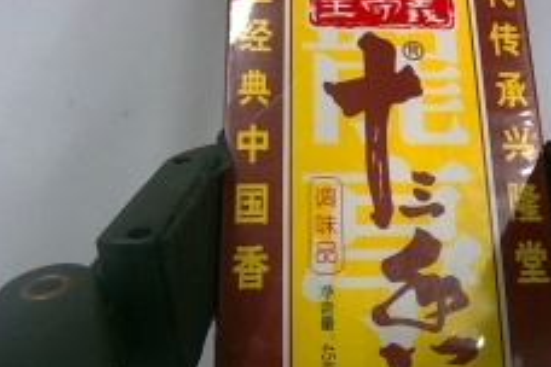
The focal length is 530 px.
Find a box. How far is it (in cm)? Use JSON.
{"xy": [390, 288], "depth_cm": 8.0}
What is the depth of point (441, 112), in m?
0.088
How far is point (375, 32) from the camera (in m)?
0.092
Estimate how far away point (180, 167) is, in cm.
8.2
